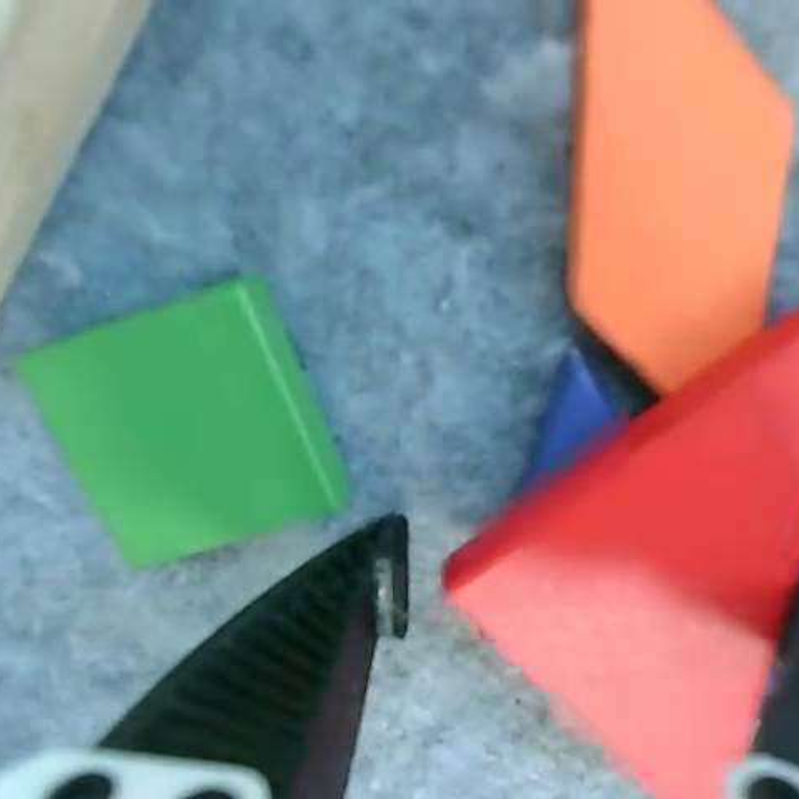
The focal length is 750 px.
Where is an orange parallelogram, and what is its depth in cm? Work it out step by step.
Pixel: (678, 167)
Opposite edges: (569, 193), (782, 201)
Size in pixels = sqrt((782 - 569)^2 + (201 - 193)^2) = 213 px
Real size ≈ 2.6 cm
Depth = focal length * real size / size in pixels = 750 * 2.6 / 213 = 9.2 cm
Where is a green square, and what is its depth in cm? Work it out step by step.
Pixel: (178, 418)
Opposite edges: (75, 475), (310, 382)
Size in pixels = sqrt((310 - 75)^2 + (475 - 382)^2) = 253 px
Real size ≈ 3.6 cm
Depth = focal length * real size / size in pixels = 750 * 3.6 / 253 = 10.7 cm
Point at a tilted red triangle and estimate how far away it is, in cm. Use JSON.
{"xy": [678, 533], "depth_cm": 10.0}
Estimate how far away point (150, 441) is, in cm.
10.4
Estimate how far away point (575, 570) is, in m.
0.101
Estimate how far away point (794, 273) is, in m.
0.104
